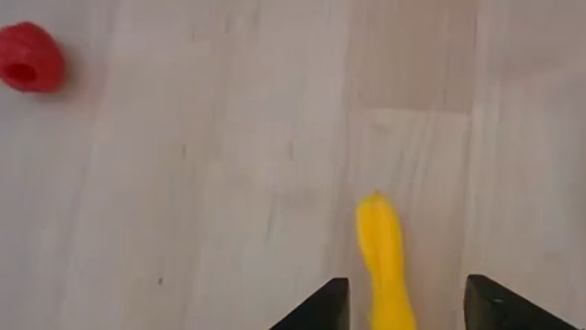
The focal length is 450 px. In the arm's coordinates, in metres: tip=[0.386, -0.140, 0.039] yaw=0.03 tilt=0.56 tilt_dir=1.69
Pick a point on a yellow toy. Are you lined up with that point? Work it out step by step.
Yellow toy: pixel (387, 300)
Where the gripper would land: (395, 303)
Offset right in the image ≈ -0.003 m
Offset up in the image ≈ 0.001 m
Image right, in the arm's axes = (cos(yaw), sin(yaw)) = (cos(0.03), sin(0.03)) = (1.000, 0.030)
Image up, in the arm's axes = (-sin(yaw), cos(yaw)) = (-0.030, 1.000)
Move = offset right · image right + offset up · image up = -0.003 · (1.000, 0.030) + 0.001 · (-0.030, 1.000) = (-0.003, 0.001) m
New position = tip + move = (0.386, -0.140) + (-0.003, 0.001) = (0.383, -0.139) m
Distance to move = √((-0.003)² + 0.001²) = 0.003 m
Lined up (within 0.02 m)? 0.003 < 0.02, so yes
